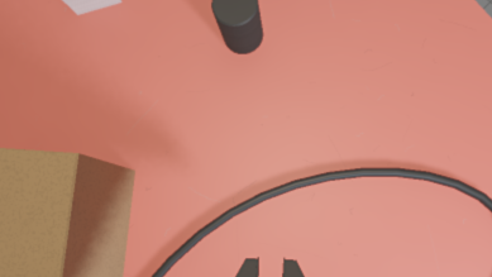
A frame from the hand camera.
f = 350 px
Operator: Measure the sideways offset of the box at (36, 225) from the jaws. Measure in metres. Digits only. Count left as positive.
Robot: 0.104
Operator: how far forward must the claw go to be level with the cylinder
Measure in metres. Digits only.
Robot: 0.097
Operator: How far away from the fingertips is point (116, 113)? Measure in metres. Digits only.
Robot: 0.142
